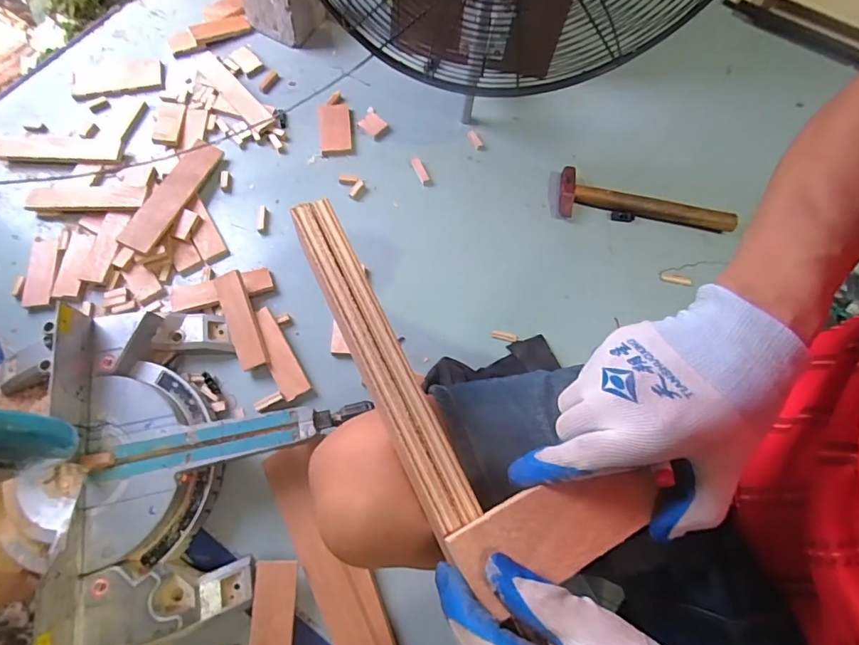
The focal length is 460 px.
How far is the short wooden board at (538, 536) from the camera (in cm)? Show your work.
Opposite edges: (468, 587), (652, 470)
Physical span: about 13.5 cm
Apparent span = sqrt((652 - 468)^2 + (587 - 470)^2) = 218 px
Depth = focal length * physical span / apparent span = 460 * 13.5 / 218 = 28.5 cm
